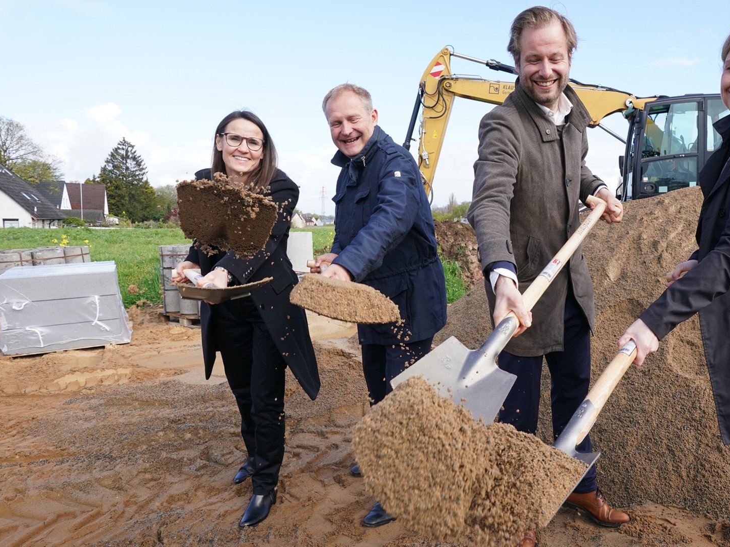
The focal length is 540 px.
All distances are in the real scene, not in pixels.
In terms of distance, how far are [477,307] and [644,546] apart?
9.69 ft

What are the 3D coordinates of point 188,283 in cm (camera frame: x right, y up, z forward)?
(-81, -5, 254)

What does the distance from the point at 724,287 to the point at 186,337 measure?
633 centimetres

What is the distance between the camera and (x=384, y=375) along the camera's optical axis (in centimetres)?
276

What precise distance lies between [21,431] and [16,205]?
35.7 m

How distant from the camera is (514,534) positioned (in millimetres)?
1335

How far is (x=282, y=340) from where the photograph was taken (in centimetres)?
257

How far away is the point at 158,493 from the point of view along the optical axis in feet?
10.1

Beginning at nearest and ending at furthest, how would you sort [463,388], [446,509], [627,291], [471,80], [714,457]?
1. [446,509]
2. [463,388]
3. [714,457]
4. [627,291]
5. [471,80]

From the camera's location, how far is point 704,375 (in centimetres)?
285

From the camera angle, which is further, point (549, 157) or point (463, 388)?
point (549, 157)

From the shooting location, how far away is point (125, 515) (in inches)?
112

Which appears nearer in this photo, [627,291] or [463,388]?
[463,388]

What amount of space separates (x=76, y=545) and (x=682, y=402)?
3.09m

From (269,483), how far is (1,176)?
39272mm

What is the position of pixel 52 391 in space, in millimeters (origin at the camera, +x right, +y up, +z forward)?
(-2854, -1082, 5148)

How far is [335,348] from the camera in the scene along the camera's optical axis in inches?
210

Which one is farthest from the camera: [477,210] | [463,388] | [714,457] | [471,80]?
[471,80]

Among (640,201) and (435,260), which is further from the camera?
(640,201)

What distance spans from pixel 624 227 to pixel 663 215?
310mm

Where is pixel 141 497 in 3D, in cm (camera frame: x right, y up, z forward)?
(-122, -123, 304)

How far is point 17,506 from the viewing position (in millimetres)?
3042

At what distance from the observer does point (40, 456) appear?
373 centimetres
